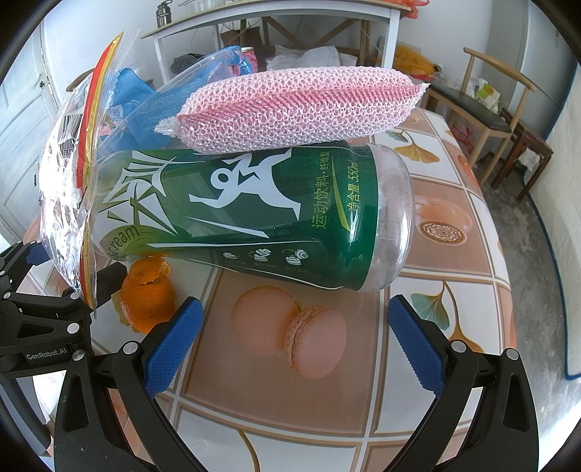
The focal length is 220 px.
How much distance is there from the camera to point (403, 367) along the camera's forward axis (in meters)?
0.09

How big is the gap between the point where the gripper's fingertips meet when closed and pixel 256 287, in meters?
0.03

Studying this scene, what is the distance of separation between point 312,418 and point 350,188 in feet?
0.33

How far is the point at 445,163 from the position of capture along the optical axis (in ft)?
0.63

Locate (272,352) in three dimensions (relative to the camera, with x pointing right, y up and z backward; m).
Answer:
(-0.012, -0.054, -0.100)

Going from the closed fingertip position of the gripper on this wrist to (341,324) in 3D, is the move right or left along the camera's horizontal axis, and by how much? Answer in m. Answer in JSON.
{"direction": "right", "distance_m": 0.022}

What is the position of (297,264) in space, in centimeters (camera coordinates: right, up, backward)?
(0.0, -0.8, -8.2)

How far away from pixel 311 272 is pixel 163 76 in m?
1.36

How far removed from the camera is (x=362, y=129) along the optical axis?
0.224 feet

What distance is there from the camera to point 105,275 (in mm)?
104

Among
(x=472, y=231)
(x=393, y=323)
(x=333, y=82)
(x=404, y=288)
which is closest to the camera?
(x=333, y=82)

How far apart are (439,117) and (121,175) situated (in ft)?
1.32

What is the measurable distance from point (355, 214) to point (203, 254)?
0.06 metres

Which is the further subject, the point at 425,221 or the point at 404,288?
the point at 425,221

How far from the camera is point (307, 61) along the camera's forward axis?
41.23 inches

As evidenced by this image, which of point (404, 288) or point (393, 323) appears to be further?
point (404, 288)

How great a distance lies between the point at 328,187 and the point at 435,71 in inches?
79.64

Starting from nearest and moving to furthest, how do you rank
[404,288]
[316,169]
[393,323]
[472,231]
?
[316,169]
[393,323]
[404,288]
[472,231]

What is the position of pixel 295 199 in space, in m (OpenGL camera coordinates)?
(0.000, 0.014, -0.074)

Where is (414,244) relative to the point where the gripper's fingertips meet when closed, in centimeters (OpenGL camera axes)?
(7.6, 3.4, -0.6)

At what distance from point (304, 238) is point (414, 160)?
0.18 m

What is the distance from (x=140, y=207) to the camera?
0.08 m

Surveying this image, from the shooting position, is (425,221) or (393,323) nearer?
(393,323)

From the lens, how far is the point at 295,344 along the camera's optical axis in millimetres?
102

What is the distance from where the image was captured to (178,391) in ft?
0.28

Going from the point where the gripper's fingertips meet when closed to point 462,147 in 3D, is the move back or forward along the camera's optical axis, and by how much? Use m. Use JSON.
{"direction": "forward", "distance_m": 0.846}

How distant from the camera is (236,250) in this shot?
8.3cm
